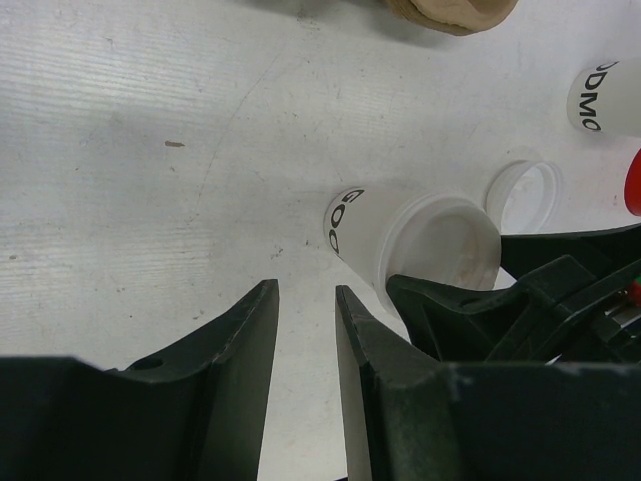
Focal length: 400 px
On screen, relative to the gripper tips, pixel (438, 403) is lower.
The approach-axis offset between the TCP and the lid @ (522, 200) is 21 cm.
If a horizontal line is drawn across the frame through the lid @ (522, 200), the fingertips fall below it.
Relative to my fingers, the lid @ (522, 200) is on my right.
